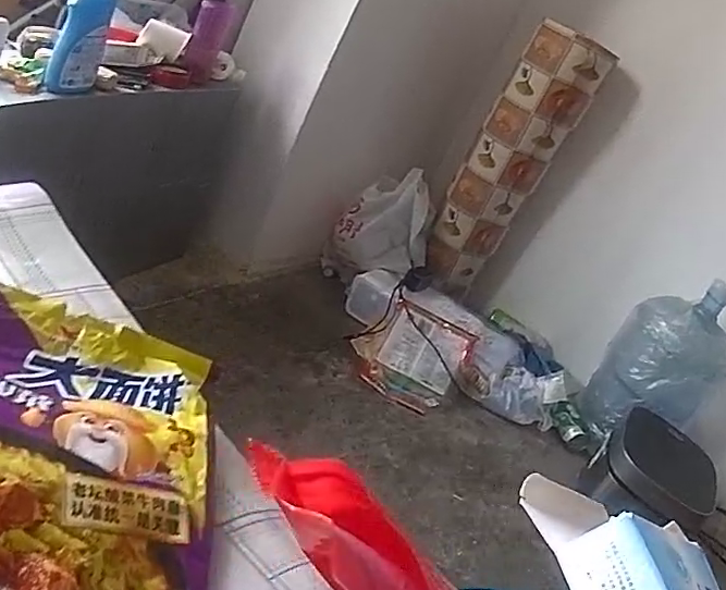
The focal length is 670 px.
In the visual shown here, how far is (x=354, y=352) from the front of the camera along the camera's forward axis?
55.19 inches

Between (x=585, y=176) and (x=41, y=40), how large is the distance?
49.58 inches

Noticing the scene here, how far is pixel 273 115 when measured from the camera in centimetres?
138.6

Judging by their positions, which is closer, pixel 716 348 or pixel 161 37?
pixel 161 37

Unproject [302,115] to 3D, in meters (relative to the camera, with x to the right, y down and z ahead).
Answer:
(-0.126, -0.372, 1.343)

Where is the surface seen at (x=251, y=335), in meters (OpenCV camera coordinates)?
(-0.218, 0.076, 1.311)

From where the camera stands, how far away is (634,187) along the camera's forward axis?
5.047ft

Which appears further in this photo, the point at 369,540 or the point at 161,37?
the point at 161,37

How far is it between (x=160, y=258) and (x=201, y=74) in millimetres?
402

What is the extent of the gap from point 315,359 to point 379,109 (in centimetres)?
58.5

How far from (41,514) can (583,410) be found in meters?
1.40

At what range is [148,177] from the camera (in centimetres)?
122.1

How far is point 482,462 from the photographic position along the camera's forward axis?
4.082 ft

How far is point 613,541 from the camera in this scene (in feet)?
0.69

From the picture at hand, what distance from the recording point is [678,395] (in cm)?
132.8

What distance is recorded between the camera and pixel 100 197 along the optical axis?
44.44 inches

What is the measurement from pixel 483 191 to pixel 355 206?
0.30m

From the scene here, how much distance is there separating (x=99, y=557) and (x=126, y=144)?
3.325 ft

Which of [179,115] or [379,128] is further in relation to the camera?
[379,128]

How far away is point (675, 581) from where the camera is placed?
0.20 meters

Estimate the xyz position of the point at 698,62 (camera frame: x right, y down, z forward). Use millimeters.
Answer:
(760, -600, 1391)

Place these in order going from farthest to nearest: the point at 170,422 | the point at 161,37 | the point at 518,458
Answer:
the point at 518,458
the point at 161,37
the point at 170,422

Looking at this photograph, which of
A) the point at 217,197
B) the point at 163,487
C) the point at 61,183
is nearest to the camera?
the point at 163,487
